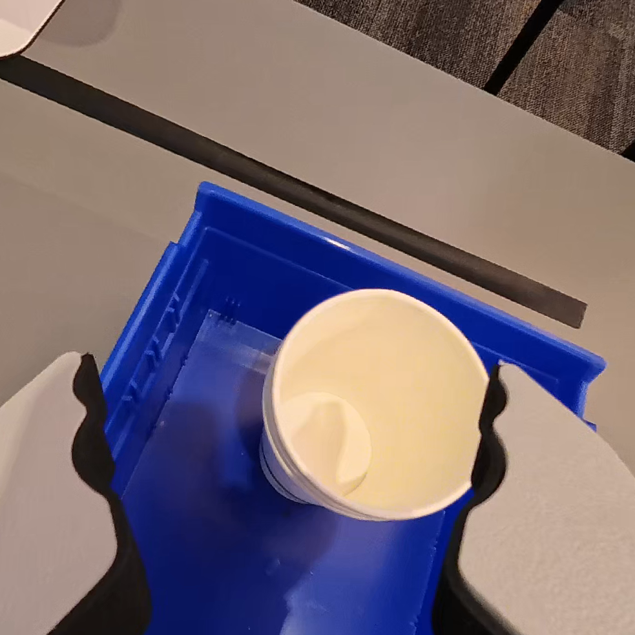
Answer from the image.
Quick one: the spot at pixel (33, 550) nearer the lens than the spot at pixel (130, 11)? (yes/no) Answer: Yes.
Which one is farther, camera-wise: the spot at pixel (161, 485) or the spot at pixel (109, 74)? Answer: The spot at pixel (109, 74).
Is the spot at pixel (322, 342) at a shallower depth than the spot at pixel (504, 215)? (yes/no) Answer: Yes.
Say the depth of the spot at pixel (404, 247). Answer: 39.0 cm.
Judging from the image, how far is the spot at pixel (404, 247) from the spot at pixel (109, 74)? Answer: 23.8 cm.
